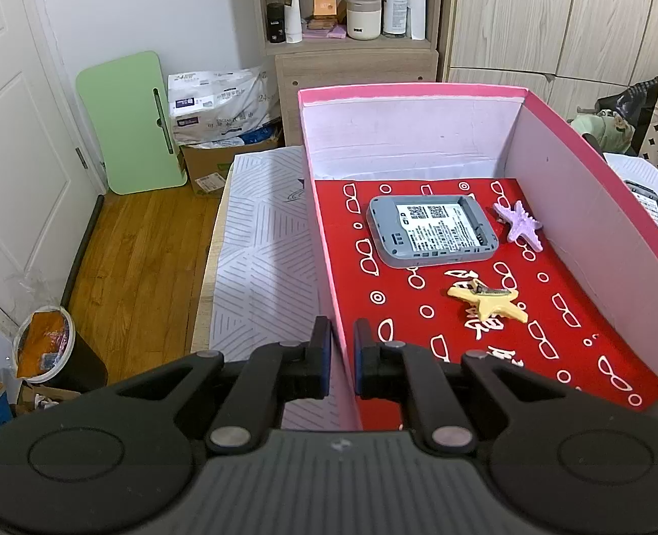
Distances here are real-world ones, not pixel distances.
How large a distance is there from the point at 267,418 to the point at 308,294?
0.206m

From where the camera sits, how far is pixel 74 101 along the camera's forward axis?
119.2 cm

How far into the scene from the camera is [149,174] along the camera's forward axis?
147.4 cm

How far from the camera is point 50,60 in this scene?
1000 millimetres

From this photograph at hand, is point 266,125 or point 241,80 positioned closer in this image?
point 241,80

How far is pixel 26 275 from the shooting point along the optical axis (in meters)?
0.954

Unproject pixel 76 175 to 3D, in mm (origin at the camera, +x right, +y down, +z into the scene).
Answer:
(-1074, -370, 1308)

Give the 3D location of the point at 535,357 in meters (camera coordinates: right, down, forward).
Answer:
(0.131, 0.059, 0.211)

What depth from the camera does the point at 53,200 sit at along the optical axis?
1.141 metres

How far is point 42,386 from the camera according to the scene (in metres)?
0.784

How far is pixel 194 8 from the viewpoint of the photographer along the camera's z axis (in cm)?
103.9

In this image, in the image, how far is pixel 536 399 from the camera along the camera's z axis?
0.072 meters

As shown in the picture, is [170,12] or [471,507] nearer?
[471,507]

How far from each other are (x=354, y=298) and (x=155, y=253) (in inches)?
49.12

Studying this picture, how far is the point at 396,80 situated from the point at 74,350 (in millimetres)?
1176

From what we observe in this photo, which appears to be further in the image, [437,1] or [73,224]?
[73,224]

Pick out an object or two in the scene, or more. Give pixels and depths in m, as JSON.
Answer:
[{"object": "pink box", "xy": [584, 169], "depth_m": 0.227}, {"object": "green board", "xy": [128, 123], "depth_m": 1.297}, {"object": "bin", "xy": [47, 347], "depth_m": 0.771}, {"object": "purple starfish", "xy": [519, 225], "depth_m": 0.284}, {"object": "yellow starfish", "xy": [488, 306], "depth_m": 0.233}]

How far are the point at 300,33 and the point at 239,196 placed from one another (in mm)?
821
